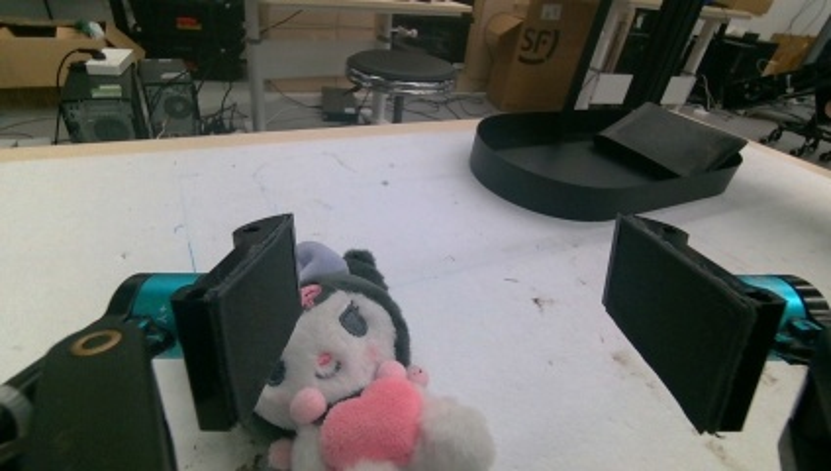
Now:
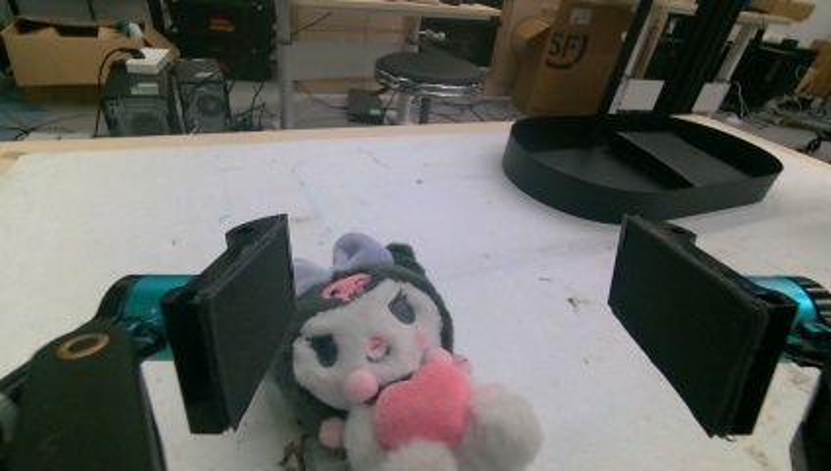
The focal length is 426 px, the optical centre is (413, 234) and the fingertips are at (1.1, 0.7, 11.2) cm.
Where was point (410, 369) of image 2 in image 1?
[362, 384]
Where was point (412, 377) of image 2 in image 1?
[362, 394]
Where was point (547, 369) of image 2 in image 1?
[511, 373]
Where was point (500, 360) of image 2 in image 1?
[464, 366]
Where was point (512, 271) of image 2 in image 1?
[477, 273]
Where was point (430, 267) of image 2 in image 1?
[391, 273]
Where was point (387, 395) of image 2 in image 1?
[333, 414]
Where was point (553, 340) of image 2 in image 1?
[518, 342]
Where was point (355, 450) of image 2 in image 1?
out of view
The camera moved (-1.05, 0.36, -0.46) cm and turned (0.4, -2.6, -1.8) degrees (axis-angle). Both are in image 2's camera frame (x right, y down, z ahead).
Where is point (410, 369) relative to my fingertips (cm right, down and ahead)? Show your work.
Match in image 1: (362, 384)
Lens distortion: small
Without the rotation = (362, 384) rotated by (-0.4, 2.6, 1.8) degrees = (377, 385)
Parallax in x = 377 - 410 = -33 px
Pixels from centre = 377 - 413 = -36 px
Depth = (focal length * move right - pixels from centre * move ahead) / parallax = (426 * (-1.05) - (-36) * (-0.46)) / (-33) = (-447.3 - 16.56) / (-33) = -463.86 / (-33) = 14.1 cm
Right of the camera = (x - centre x) * depth / focal length = (410 - 413) * 14.1 / 426 = -0.1 cm
Down from the camera = (y - centre y) * depth / focal length = (369 - 234) * 14.1 / 426 = 4.5 cm
Offset = (right, down, depth) - fingertips = (-0.1, 4.5, 14.1) - (1.1, 0.7, 11.2) = (-1.2, 3.8, 2.9) cm
Is that point where the fingertips would close? no
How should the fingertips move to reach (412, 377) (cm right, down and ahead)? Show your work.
Match in image 1: (362, 394)
Lens distortion: small
Without the rotation = (362, 394) rotated by (-0.4, 2.6, 1.8) degrees = (376, 395)
Parallax in x = 376 - 412 = -36 px
Pixels from centre = 376 - 413 = -37 px
Depth = (focal length * move right - pixels from centre * move ahead) / parallax = (426 * (-1.05) - (-37) * (-0.46)) / (-36) = (-447.3 - 17.02) / (-36) = -464.32 / (-36) = 12.9 cm
Right of the camera = (x - centre x) * depth / focal length = (412 - 413) * 12.9 / 426 = 0.0 cm
Down from the camera = (y - centre y) * depth / focal length = (377 - 234) * 12.9 / 426 = 4.3 cm
Offset = (right, down, depth) - fingertips = (0.0, 4.3, 12.9) - (1.1, 0.7, 11.2) = (-1.1, 3.6, 1.7) cm
Is that point where the fingertips would close? no
